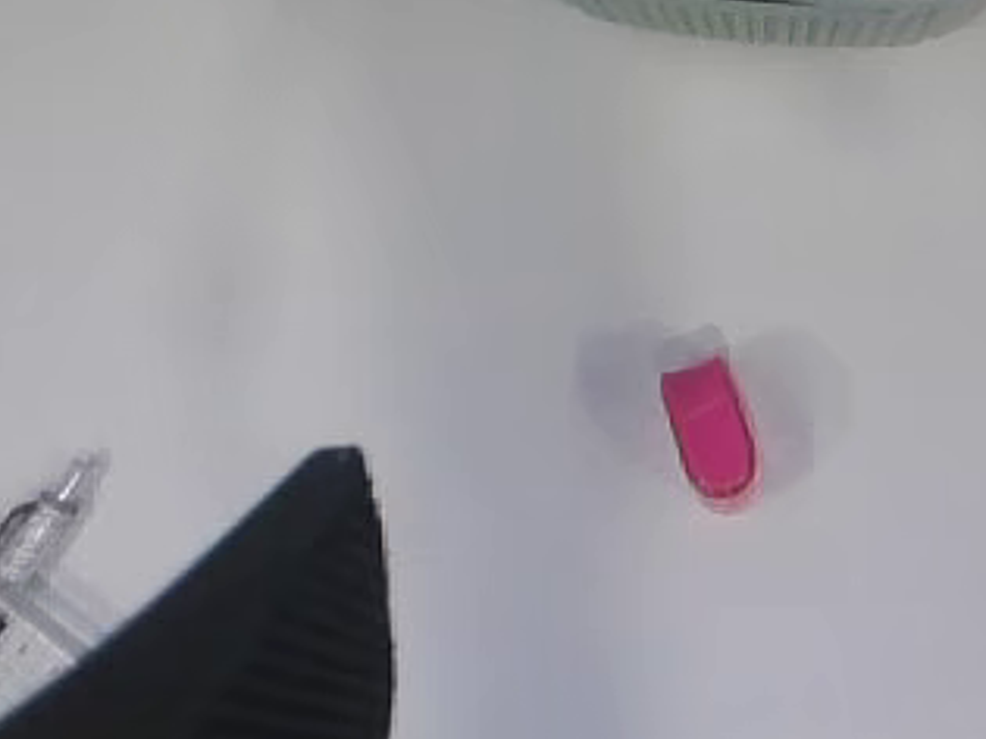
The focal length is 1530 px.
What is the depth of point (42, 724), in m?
0.080
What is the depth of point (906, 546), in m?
0.413
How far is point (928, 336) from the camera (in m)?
0.424
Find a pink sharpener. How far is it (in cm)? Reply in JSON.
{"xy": [702, 396], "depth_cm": 39.5}
